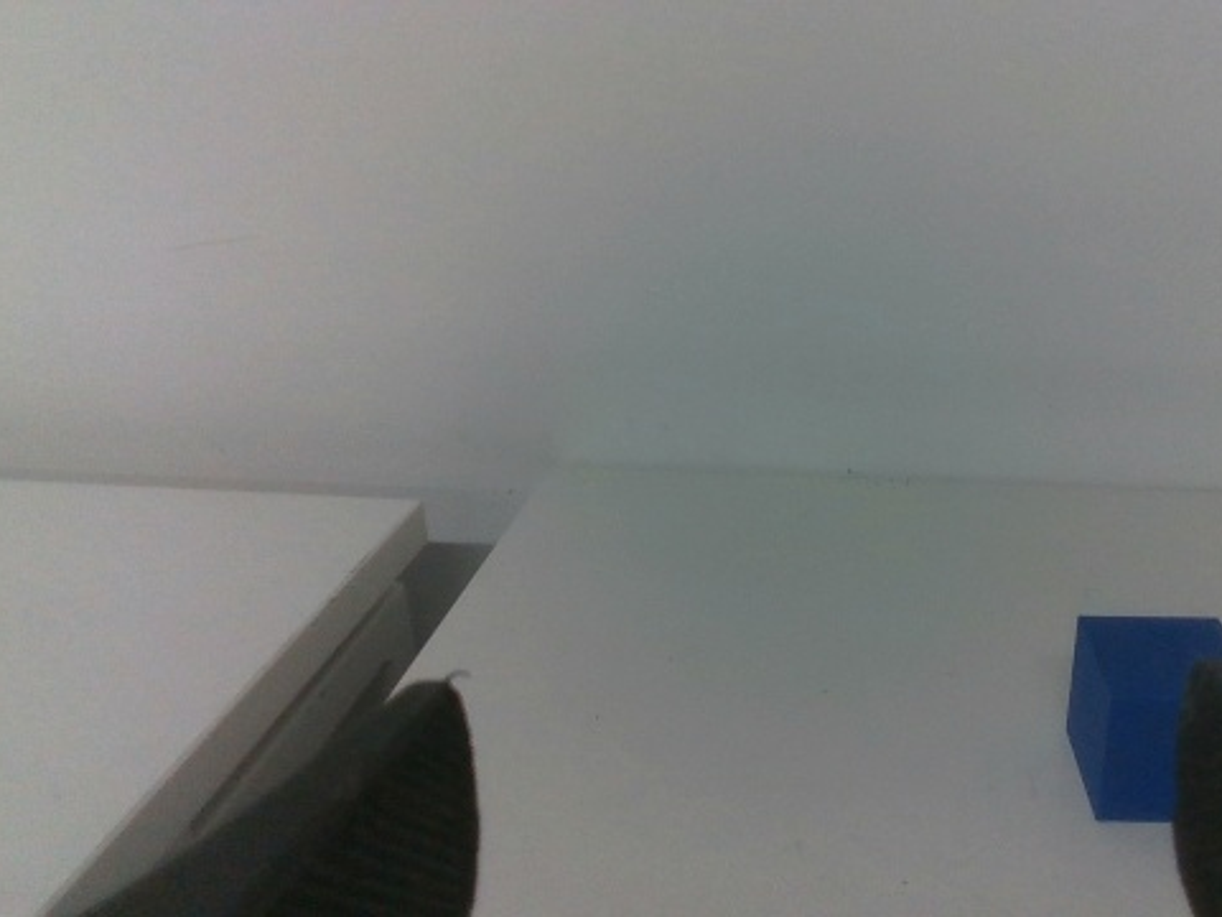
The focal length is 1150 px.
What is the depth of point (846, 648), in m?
0.492
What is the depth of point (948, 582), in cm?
54.5
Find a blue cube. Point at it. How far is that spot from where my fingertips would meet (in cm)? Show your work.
Where the fingertips would meet: pixel (825, 759), depth ≈ 11.9 cm
Blue cube: pixel (1139, 653), depth ≈ 40.2 cm
Forward = object depth - fingertip depth = 40.2 - 11.9 = 28.3 cm
Right of the fingertips ≈ 11.9 cm
Down from the fingertips ≈ 3.6 cm
Total distance = sqrt(forward^2 + right^2 + down^2) = sqrt(28.3^2 + 11.9^2 + 3.6^2) = 30.9 cm
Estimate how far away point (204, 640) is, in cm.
49.1
